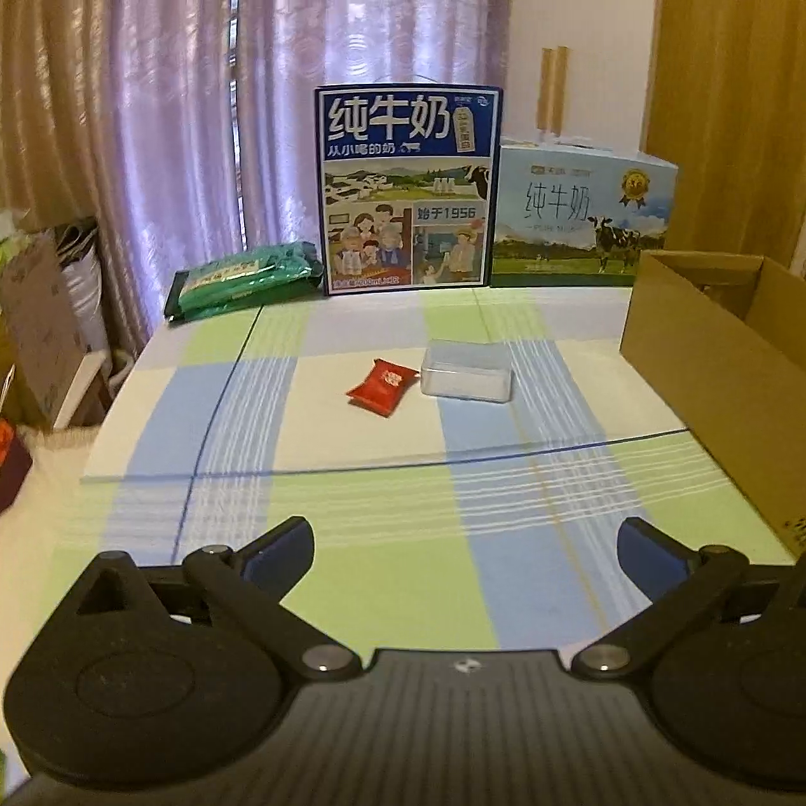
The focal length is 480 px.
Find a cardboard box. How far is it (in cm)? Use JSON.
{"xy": [744, 407], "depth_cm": 35.1}
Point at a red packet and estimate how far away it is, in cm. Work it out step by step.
Position in the image: (383, 387)
Opposite edges: (367, 375), (401, 400)
Size in the image = √((401 - 367)² + (400 - 375)²) = 42 px
Actual size ≈ 4.0 cm
Distance from the camera = focal length · actual size / size in the image = 480 · 4.0 / 42 = 45.7 cm
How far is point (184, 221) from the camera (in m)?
1.27
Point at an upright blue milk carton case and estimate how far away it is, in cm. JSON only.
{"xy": [407, 191], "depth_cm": 54.3}
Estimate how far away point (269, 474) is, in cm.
36.0
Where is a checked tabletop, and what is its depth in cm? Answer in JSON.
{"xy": [356, 509], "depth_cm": 34.0}
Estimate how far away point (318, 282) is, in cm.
59.9
